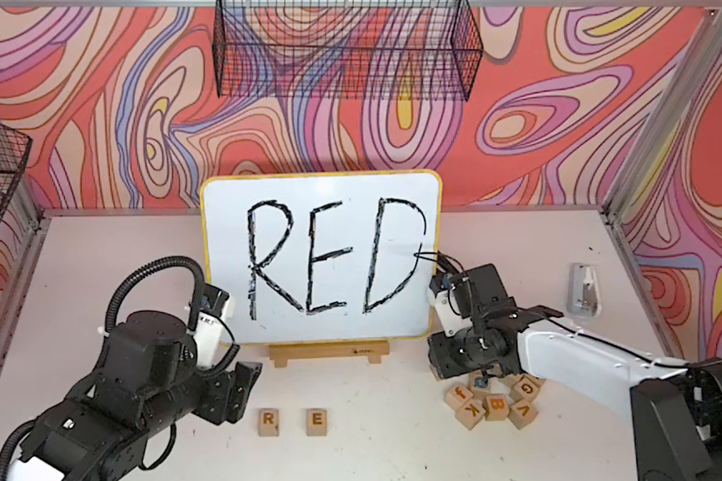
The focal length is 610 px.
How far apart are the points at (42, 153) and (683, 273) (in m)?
1.18
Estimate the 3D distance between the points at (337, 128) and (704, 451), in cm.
80.0
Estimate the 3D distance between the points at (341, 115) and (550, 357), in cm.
62.3
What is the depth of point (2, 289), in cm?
115.7
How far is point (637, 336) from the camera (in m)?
1.04
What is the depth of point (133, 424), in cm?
54.9
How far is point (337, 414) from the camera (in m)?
0.95
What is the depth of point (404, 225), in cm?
90.0
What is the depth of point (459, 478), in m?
0.89
